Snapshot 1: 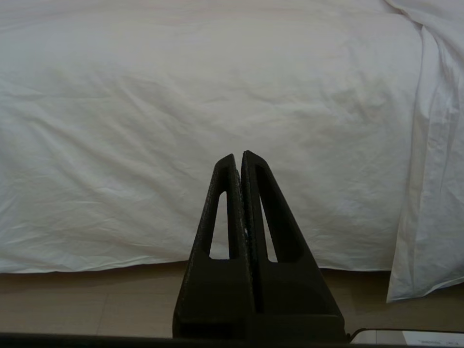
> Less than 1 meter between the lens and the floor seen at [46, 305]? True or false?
True
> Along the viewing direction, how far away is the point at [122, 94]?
Around 0.508 meters
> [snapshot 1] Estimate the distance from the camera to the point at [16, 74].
Around 0.498 meters
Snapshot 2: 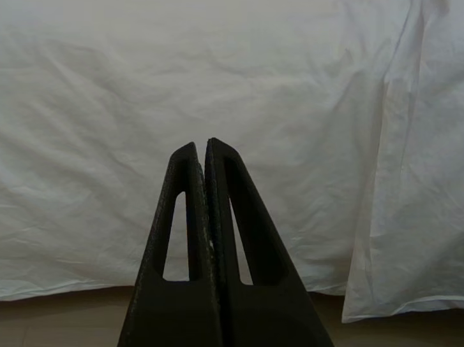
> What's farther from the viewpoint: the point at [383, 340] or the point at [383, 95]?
The point at [383, 340]
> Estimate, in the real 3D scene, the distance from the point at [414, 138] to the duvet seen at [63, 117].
Around 0.426 meters
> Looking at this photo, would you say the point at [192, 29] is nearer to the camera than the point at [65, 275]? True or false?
True
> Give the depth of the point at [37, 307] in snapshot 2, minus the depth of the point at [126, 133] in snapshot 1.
0.261 meters
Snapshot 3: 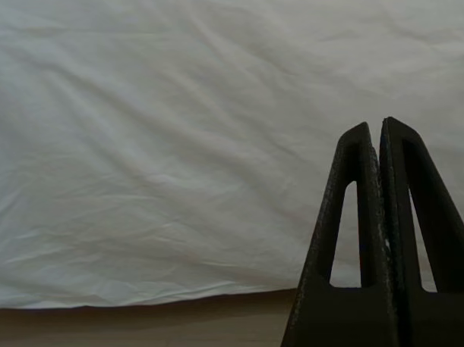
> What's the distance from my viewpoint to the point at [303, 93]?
Around 0.518 meters
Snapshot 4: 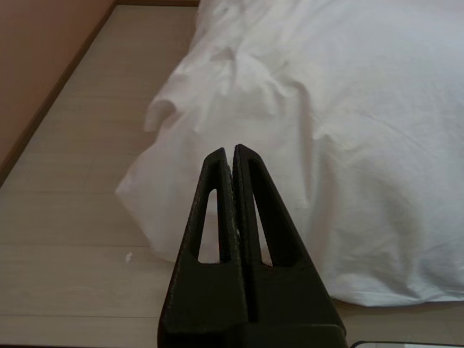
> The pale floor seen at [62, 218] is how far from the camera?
Around 0.962 meters
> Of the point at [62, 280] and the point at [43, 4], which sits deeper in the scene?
The point at [43, 4]
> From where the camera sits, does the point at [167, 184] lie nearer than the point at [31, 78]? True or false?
True
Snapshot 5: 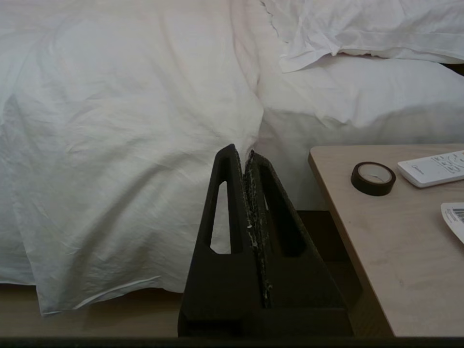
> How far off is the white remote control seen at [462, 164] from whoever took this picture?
Around 0.472 meters
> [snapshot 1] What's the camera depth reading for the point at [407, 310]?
Around 0.804 meters
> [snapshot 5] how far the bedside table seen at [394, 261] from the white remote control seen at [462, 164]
Around 0.231 meters
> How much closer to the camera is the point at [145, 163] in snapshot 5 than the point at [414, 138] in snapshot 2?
0.085 meters
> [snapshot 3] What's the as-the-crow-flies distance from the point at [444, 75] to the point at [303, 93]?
Around 0.148 meters
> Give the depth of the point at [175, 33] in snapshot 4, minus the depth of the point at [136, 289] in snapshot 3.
1.416 meters
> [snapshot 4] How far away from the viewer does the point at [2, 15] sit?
Around 1.036 meters
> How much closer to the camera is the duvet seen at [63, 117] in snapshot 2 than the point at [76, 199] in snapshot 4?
0.517 meters
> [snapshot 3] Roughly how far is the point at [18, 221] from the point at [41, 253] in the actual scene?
Around 0.050 meters
